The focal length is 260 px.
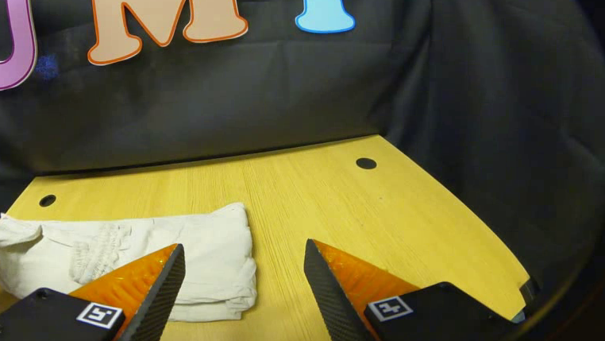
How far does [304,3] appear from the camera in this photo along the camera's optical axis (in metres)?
0.415

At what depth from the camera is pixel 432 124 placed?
0.675m

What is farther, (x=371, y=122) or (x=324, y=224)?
(x=371, y=122)

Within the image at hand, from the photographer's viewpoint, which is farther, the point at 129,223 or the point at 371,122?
the point at 371,122

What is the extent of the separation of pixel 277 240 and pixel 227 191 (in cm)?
17.7

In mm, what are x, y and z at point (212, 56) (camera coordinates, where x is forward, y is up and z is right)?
(431, 254, -167)

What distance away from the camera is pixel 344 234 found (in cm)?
47.6

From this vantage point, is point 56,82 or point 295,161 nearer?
point 56,82

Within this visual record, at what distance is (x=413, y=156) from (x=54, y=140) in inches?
39.68

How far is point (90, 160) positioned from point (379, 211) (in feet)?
2.313

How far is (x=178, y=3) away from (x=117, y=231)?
20.05 inches

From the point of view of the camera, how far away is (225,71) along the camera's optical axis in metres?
0.465

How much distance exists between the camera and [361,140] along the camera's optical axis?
761 millimetres

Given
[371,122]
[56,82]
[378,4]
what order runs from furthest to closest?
[371,122] > [378,4] > [56,82]

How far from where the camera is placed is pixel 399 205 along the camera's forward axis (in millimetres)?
550

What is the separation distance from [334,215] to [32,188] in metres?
0.816

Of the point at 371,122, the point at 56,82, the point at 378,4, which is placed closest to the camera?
the point at 56,82

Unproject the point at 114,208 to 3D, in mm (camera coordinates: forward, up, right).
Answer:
(448, -110, -402)

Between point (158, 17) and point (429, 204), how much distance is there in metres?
0.729

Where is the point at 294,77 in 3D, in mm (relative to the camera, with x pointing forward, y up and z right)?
(525, 227, -11)

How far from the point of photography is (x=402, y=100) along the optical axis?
669 millimetres

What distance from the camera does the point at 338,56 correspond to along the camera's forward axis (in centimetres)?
52.3

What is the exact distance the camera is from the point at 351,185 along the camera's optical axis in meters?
0.595
